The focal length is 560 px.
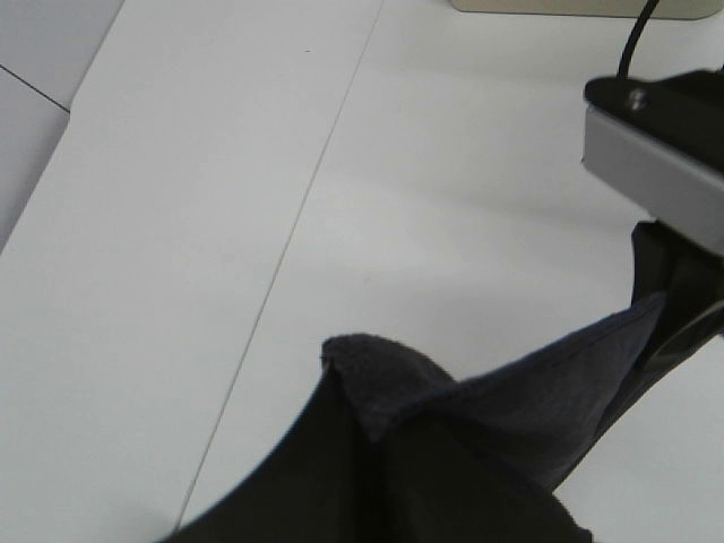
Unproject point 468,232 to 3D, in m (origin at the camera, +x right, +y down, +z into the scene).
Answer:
(0.119, -0.016, 0.610)

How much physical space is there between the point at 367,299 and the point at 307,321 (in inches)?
3.16

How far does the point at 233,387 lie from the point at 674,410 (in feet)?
1.513

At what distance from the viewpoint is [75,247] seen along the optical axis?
0.901m

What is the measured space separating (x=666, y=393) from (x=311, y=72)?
1.972 feet

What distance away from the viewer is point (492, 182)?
0.619m

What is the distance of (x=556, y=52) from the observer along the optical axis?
2.113ft

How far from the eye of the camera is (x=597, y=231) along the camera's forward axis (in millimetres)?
550

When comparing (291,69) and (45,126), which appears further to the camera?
(45,126)

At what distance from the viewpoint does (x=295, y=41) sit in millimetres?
852

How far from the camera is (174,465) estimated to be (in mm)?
666

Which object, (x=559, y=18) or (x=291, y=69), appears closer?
(x=559, y=18)

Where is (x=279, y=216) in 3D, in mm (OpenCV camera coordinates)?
(-106, -40, 738)

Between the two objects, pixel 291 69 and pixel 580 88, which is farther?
pixel 291 69

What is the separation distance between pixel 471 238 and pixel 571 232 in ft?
0.334

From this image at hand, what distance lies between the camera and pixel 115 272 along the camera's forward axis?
83.7cm

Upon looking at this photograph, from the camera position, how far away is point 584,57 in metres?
0.627

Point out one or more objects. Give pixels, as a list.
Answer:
- towel (487, 419)
